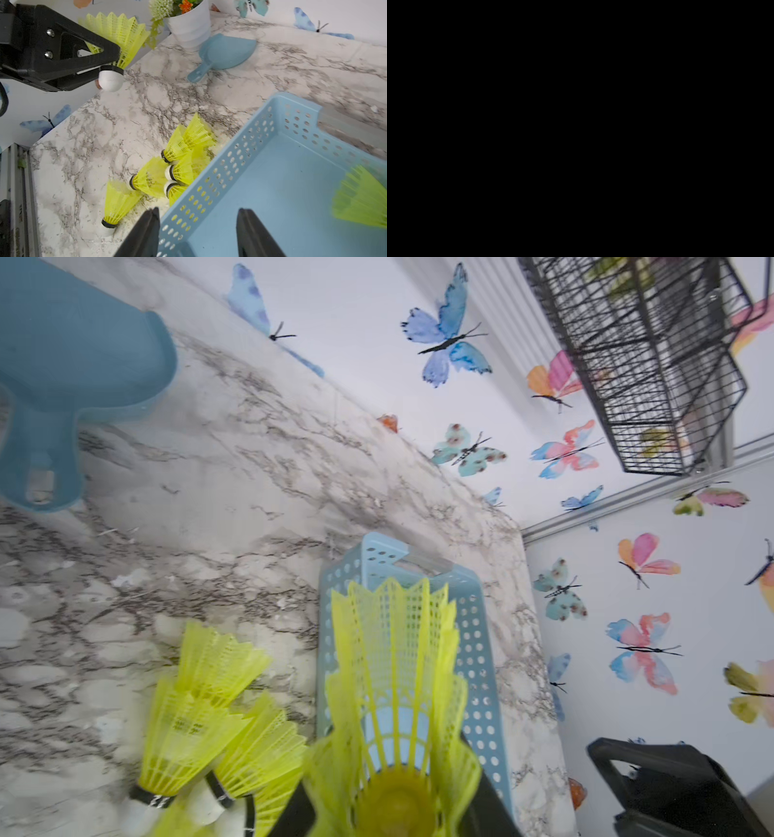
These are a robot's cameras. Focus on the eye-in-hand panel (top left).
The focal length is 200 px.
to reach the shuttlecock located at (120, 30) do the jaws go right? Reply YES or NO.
NO
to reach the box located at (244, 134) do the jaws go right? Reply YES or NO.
YES
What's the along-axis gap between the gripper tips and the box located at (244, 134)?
approximately 17.7 centimetres
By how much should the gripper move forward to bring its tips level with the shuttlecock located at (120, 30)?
approximately 16.0 centimetres
